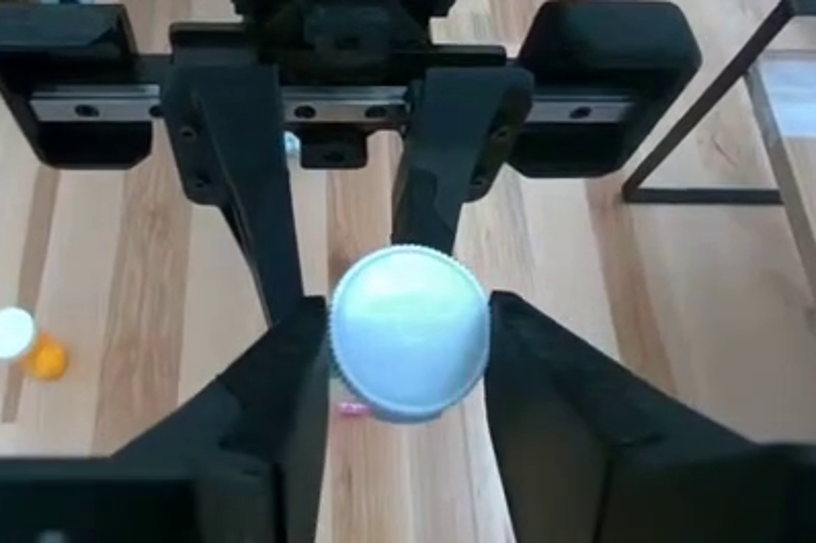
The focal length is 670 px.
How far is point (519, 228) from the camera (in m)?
0.434
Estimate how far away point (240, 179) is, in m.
0.157
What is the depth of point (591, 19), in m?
0.174
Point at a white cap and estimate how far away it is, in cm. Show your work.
Position in the image: (411, 304)
Edge pixels: (410, 246), (410, 421)
Size in the image = 421 − 246 = 175 px
Physical size ≈ 2.7 cm
Distance = focal length × physical size ÷ size in the image = 670 × 2.7 ÷ 175 = 10.3 cm
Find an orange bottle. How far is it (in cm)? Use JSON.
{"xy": [19, 343], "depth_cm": 33.1}
